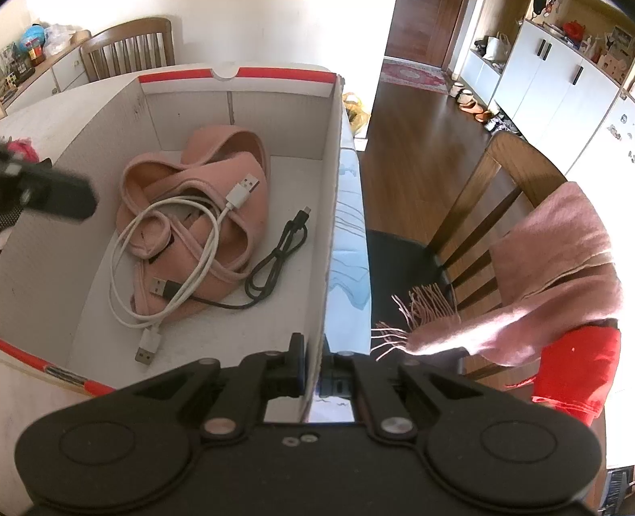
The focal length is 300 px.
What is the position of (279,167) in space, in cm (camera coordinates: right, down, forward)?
(-4.0, -9.7, 30.9)

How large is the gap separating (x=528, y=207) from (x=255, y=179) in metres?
1.80

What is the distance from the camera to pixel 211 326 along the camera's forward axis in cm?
21.2

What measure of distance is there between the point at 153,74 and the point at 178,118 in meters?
0.06

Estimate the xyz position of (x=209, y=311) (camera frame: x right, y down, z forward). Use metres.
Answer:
(-0.083, 0.041, 0.218)

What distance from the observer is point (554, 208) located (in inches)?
13.12

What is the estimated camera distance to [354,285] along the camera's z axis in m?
0.25

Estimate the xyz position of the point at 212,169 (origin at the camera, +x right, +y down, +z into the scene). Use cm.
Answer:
(-8.7, -7.5, 23.3)

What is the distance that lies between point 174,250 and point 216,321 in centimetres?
6.3

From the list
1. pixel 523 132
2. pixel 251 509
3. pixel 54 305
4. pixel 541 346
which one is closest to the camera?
pixel 251 509

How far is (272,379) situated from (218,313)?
0.14 m

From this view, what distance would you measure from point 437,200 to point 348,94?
657 millimetres

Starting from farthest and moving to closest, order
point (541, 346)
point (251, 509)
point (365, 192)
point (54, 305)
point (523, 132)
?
point (523, 132) → point (365, 192) → point (541, 346) → point (54, 305) → point (251, 509)

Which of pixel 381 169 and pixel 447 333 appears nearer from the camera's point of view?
pixel 447 333

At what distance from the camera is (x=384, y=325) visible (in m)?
0.55

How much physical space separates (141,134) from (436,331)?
1.796ft

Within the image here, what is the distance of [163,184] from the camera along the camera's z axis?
24.3cm

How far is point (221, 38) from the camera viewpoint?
0.93 meters

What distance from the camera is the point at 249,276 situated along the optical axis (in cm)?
23.0

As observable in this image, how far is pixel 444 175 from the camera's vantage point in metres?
1.49

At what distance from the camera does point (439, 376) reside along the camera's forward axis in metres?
0.07

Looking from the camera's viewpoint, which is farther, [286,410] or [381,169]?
[381,169]

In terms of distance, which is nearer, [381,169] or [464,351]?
[464,351]
